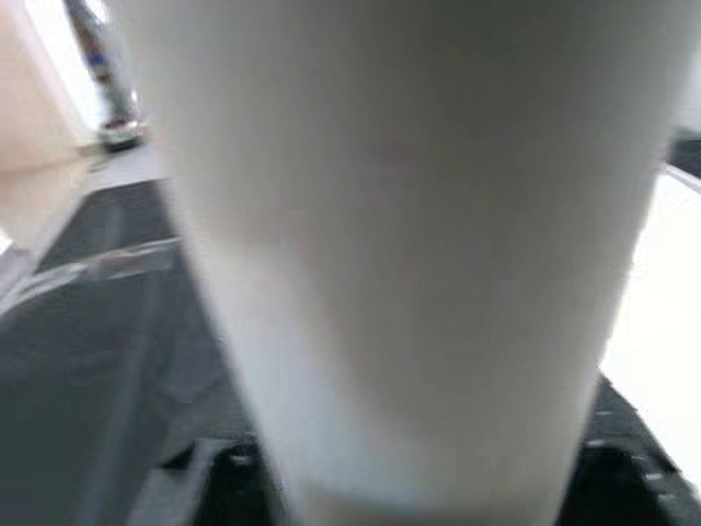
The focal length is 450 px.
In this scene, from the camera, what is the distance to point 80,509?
27.5 cm

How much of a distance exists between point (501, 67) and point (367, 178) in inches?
0.62

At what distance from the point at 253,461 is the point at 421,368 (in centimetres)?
3.0

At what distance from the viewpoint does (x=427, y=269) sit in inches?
1.86

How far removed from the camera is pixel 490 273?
4.7 centimetres

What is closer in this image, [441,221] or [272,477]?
[441,221]

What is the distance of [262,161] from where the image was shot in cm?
4.6

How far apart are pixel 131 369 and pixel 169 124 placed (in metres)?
0.389

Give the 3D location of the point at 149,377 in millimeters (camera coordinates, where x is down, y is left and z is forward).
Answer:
(99, 170, 368)

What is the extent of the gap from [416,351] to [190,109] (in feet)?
0.120

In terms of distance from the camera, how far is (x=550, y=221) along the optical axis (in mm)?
45

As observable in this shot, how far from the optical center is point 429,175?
4.3 centimetres

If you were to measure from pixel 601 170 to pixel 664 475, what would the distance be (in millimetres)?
44

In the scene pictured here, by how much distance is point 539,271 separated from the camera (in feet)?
0.154

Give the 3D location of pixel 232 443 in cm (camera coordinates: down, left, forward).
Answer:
(2.7, 1.8, 6.4)

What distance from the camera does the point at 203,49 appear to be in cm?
4.2

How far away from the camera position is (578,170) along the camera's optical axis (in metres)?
0.043

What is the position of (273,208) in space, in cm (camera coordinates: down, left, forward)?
(-0.5, 0.9, 4.8)

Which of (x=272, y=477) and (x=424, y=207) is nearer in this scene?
(x=424, y=207)
